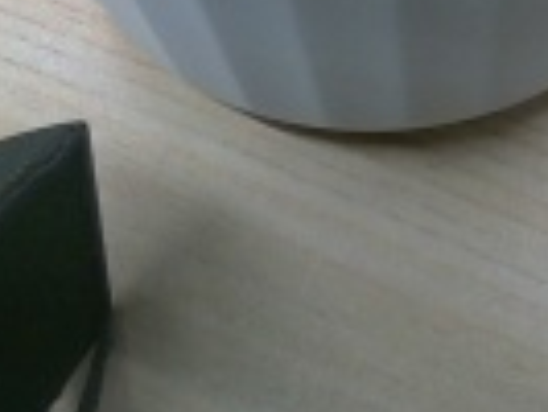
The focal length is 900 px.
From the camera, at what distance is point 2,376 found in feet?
0.251

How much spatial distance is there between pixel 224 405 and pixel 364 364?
1.6 centimetres

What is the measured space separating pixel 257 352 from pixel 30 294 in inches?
1.29

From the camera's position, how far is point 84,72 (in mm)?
121

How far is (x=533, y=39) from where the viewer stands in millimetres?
88

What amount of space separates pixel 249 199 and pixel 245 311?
0.53 inches

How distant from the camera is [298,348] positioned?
10.4 cm

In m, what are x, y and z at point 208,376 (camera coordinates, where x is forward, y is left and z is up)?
(0.105, 0.007, -0.019)

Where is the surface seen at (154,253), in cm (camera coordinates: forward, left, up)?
(11.1, 1.3, -0.5)

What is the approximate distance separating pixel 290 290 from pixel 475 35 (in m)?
0.038

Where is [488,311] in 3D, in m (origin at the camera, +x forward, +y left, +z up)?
(0.101, -0.024, -0.012)

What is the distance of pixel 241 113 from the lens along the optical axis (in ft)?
0.377

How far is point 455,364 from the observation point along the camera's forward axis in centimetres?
10.0

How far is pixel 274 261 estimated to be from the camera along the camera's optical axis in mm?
108

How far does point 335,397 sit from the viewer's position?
0.101 meters

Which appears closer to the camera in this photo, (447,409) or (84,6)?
(447,409)

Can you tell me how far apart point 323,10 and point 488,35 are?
0.017 meters

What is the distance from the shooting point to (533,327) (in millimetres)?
99

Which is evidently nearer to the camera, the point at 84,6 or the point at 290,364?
the point at 290,364
